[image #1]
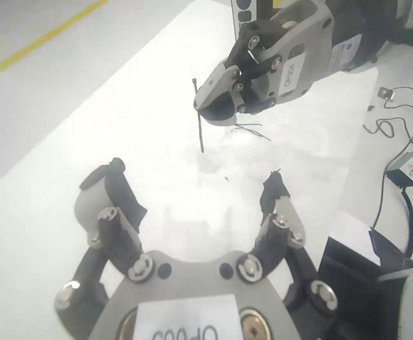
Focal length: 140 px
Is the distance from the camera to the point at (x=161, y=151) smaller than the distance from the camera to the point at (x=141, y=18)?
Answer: yes
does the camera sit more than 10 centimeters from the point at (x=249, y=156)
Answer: yes
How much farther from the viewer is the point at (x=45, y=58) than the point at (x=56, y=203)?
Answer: around 100.3 centimeters
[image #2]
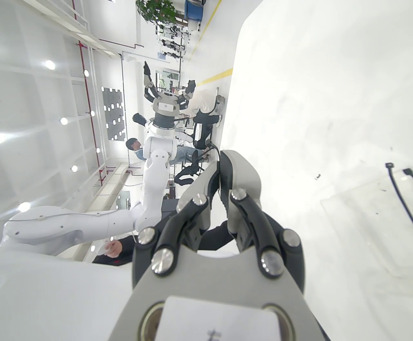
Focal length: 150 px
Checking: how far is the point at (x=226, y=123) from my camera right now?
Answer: around 61.2 centimeters
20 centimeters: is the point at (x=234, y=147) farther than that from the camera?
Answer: yes
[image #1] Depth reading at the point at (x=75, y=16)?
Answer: around 146.1 centimeters
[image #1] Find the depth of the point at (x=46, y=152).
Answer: around 31.7 centimeters
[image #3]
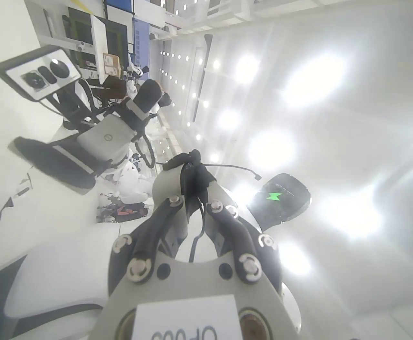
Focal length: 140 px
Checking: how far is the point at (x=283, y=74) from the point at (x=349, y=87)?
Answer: around 149.6 centimeters
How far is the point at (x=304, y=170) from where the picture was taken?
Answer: around 356.0 centimeters
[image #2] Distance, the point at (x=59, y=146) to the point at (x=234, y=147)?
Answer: around 583.1 centimeters
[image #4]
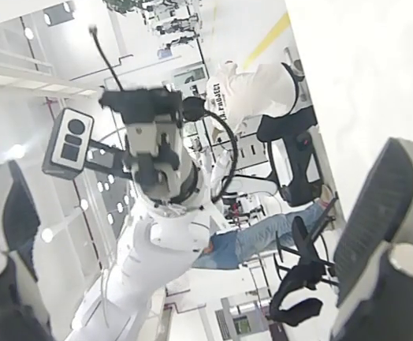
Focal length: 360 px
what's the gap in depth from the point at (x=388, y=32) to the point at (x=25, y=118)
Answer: around 587.2 centimeters
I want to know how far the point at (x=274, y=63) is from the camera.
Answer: around 233.5 centimeters
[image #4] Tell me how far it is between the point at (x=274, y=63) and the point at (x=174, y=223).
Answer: around 214.3 centimeters
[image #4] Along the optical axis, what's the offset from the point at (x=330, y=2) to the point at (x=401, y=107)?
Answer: around -7.0 centimeters
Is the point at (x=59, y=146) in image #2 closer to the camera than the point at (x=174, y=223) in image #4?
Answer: no
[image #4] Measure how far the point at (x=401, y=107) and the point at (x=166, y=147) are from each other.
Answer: around 21.9 centimeters
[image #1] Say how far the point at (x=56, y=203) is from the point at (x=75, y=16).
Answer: around 222.2 centimeters
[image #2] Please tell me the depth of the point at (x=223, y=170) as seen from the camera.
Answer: around 11.6 centimeters
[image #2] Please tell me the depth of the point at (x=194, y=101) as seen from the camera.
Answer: around 223.3 centimeters
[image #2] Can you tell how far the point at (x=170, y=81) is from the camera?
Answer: around 600.7 centimeters
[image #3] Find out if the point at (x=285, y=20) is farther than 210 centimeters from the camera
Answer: yes
